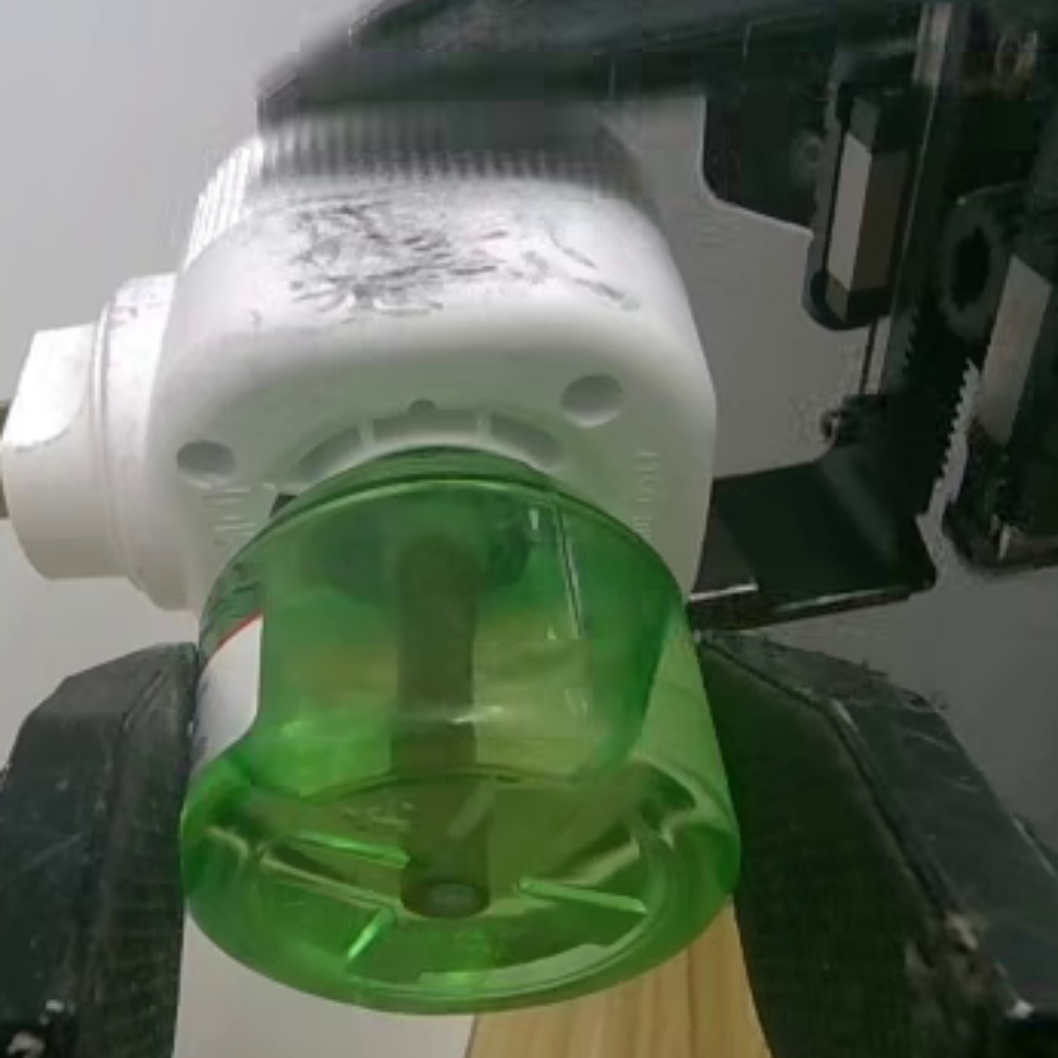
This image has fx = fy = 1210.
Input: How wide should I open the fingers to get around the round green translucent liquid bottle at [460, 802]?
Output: about 3.5 cm
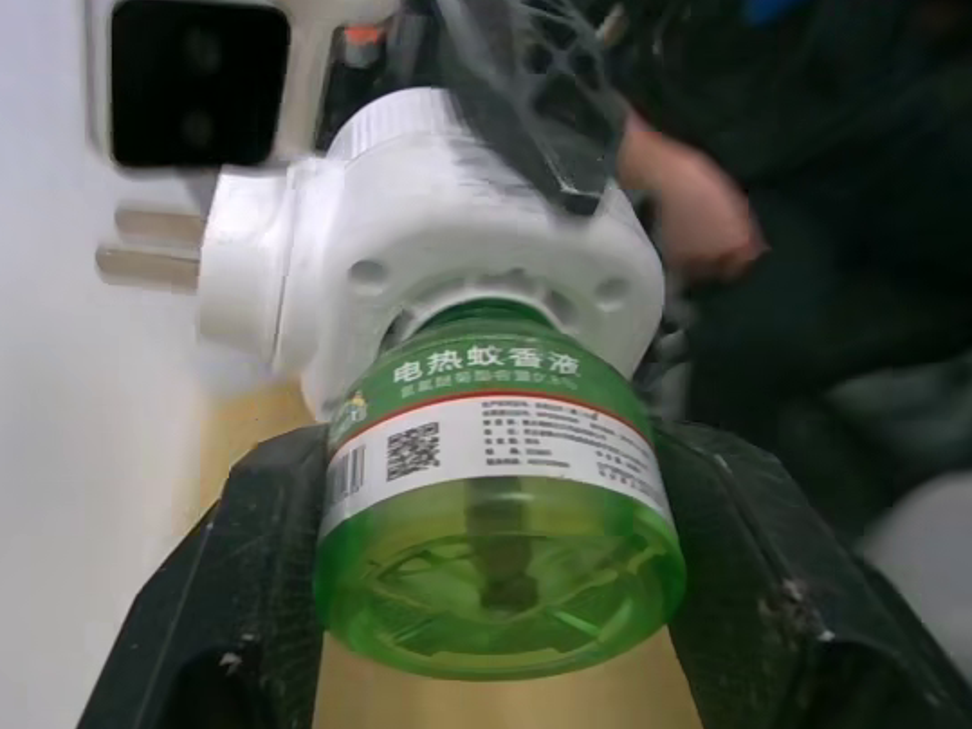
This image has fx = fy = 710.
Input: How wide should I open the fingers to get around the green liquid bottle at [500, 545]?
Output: about 3.5 cm
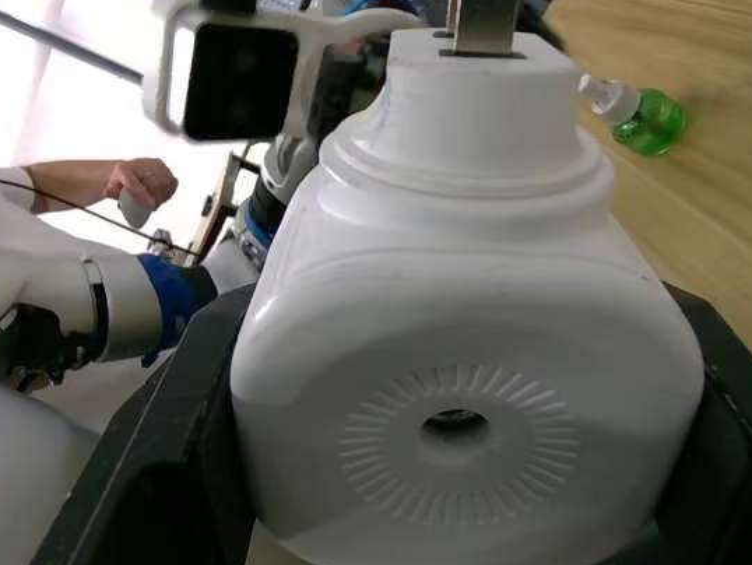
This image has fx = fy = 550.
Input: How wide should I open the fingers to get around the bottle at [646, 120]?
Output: about 4.0 cm
